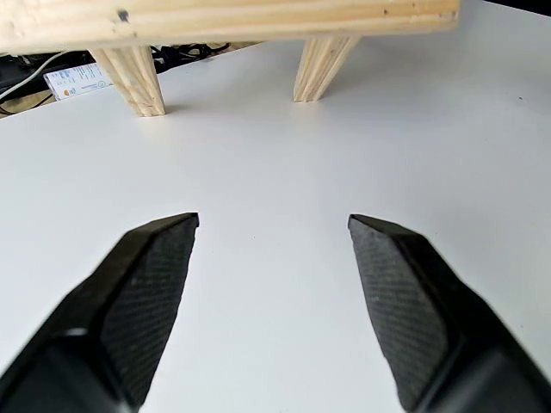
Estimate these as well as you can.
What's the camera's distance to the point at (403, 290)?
63 mm.
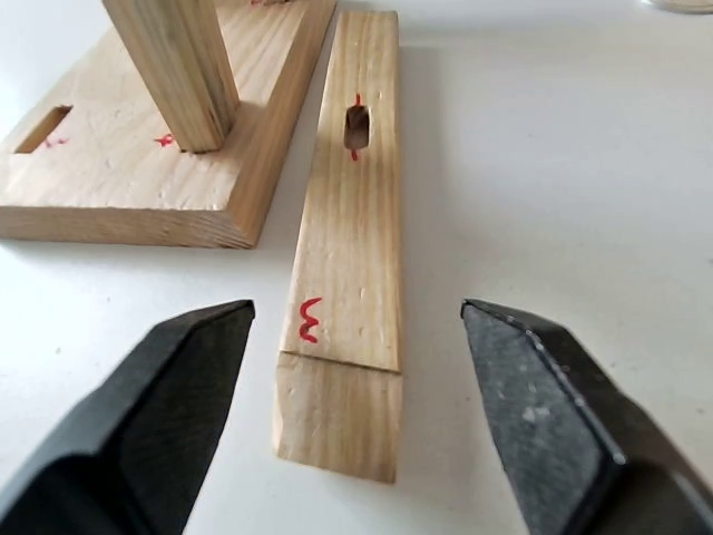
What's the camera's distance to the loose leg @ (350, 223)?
123 mm.
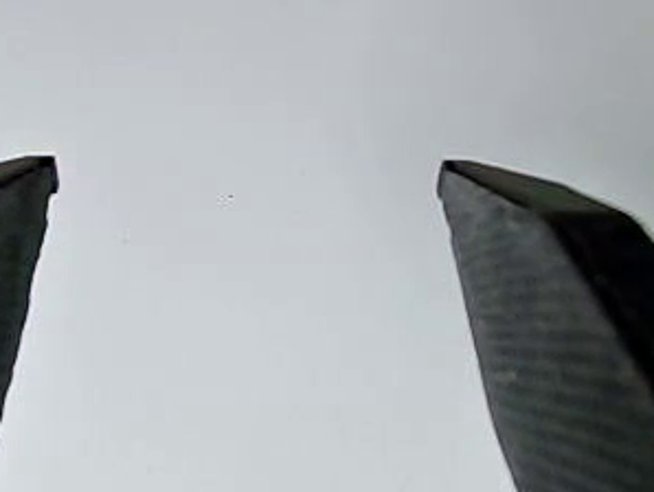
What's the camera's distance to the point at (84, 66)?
248 mm.
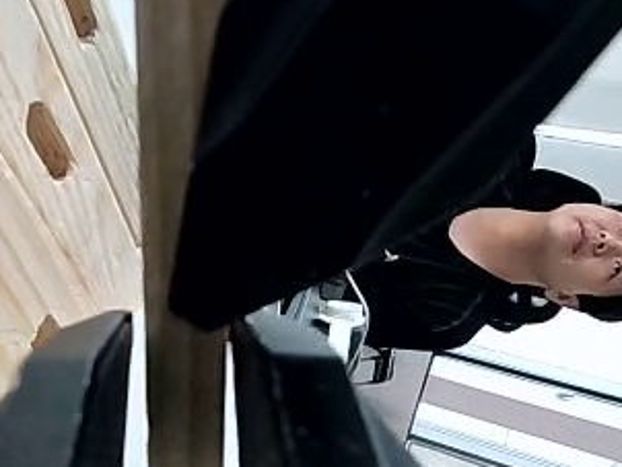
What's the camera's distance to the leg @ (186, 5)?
76 mm.
